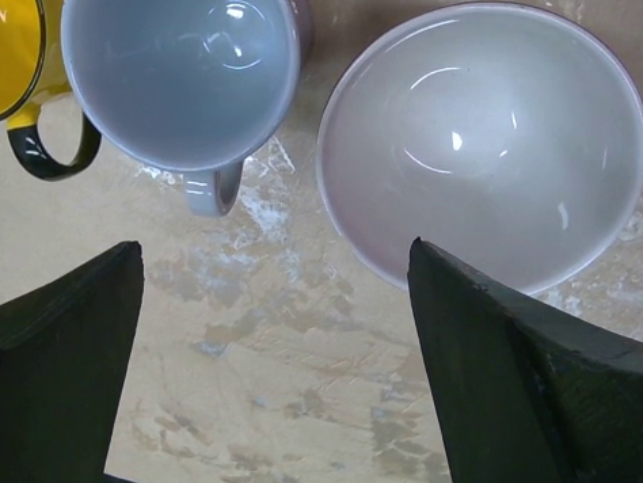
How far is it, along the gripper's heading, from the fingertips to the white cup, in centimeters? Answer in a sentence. Projected onto the approach axis, the distance from the fingertips to the white cup comes to 9.6 cm.
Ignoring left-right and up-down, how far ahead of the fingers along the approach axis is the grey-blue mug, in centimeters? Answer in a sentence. Along the tool axis, the grey-blue mug sits beyond the tool tip by 12.3 cm.
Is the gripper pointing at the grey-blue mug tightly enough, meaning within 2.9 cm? No.
